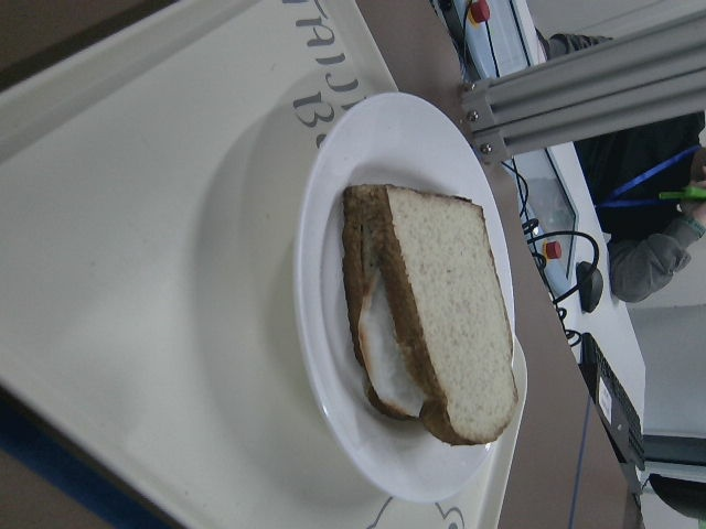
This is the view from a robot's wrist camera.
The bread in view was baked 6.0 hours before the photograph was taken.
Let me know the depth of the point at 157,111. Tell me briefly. Looks like 20.0 centimeters.
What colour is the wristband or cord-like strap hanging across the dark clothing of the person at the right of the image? The strap across the dark clothing is blue.
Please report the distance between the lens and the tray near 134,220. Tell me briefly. Its depth is about 18.6 centimeters.
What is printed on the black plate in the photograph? The plate is white, not black.
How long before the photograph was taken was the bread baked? The bread was baked 6.0 hours before the photograph was taken.
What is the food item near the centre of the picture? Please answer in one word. Sandwich
